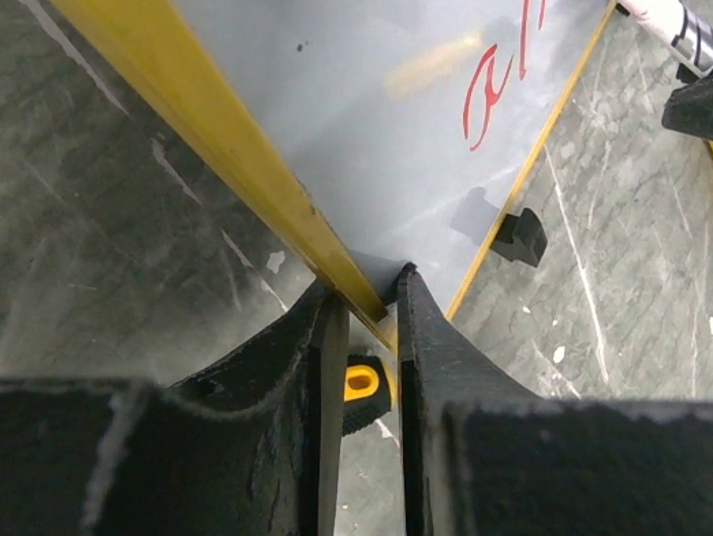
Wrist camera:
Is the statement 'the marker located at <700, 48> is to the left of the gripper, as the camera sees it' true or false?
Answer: false
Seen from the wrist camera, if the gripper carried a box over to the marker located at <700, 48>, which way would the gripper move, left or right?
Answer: right
